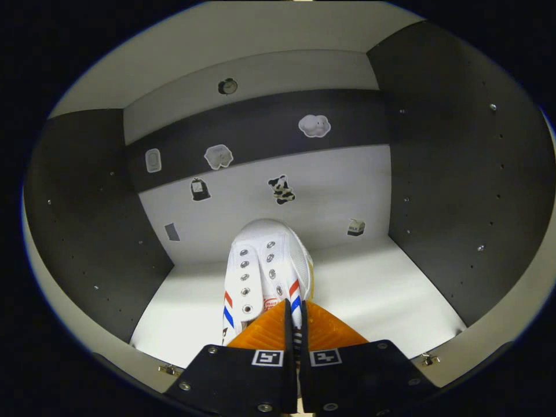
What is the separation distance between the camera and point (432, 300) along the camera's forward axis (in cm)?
11.3

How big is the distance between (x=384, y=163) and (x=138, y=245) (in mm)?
365

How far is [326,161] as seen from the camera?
0.682 ft

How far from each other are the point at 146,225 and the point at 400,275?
36.1cm

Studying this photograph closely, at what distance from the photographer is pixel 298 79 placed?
16.7 cm

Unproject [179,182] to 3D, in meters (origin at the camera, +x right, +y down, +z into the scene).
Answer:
(-0.138, -0.041, 0.228)

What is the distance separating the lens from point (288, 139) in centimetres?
20.0

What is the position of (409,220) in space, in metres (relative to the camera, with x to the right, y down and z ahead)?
(0.150, 0.015, 0.172)

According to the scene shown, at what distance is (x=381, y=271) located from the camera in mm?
180

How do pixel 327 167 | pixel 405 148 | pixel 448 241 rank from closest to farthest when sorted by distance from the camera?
pixel 448 241 < pixel 405 148 < pixel 327 167

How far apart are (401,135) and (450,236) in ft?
0.409

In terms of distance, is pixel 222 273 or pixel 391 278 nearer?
pixel 391 278

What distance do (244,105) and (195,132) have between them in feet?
0.236

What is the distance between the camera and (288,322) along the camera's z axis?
0.306 ft

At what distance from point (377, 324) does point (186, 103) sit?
0.353m

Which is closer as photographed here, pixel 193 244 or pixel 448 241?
pixel 448 241

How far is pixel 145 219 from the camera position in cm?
23.8

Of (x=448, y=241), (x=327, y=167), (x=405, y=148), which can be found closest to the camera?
(x=448, y=241)

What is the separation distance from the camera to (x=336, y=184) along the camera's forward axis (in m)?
0.219

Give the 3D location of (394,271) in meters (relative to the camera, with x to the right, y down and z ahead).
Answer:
(0.134, 0.084, 0.171)

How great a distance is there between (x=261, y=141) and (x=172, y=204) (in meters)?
0.165

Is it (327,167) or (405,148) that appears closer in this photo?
(405,148)

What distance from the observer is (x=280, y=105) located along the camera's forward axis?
183 millimetres
